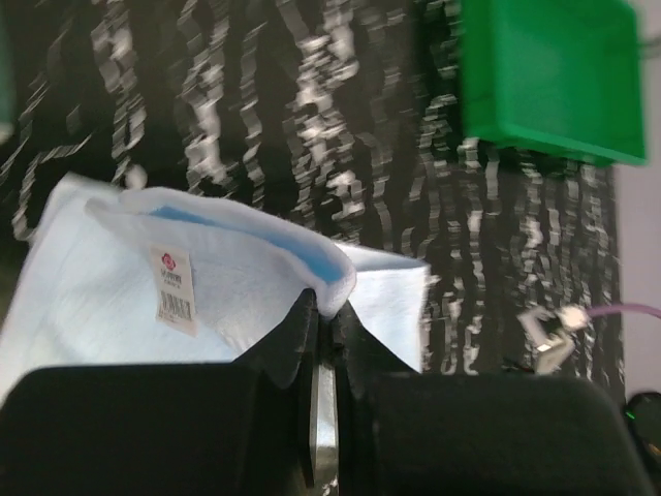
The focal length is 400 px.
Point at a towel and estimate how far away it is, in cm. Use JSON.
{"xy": [111, 250], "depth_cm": 27.3}
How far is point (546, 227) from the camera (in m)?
0.57
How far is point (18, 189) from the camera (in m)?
0.25
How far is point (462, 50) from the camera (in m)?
0.48
